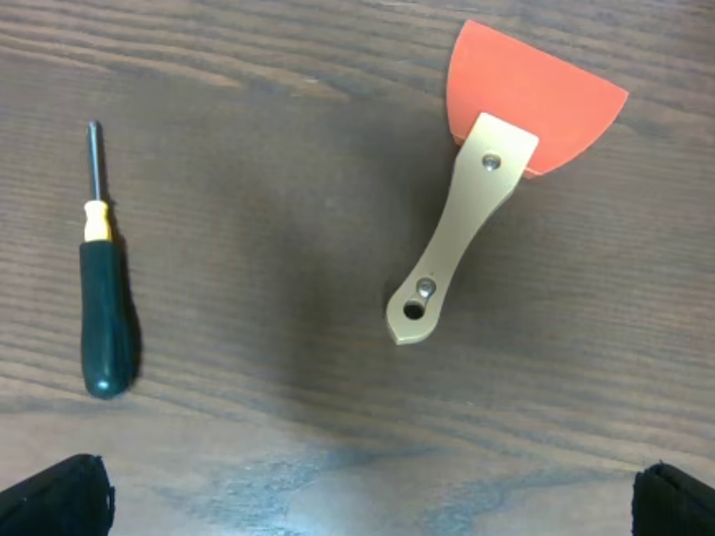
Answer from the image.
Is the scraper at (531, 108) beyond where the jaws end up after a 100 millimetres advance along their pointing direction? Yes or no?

yes

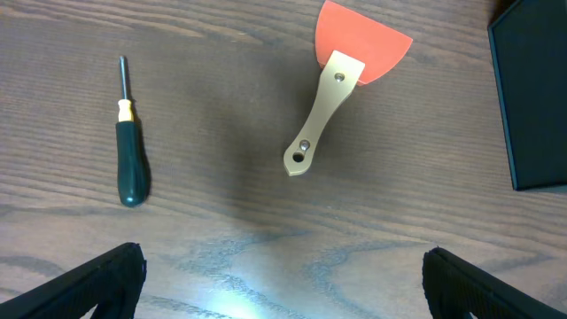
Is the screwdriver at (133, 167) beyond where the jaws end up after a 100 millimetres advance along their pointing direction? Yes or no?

yes

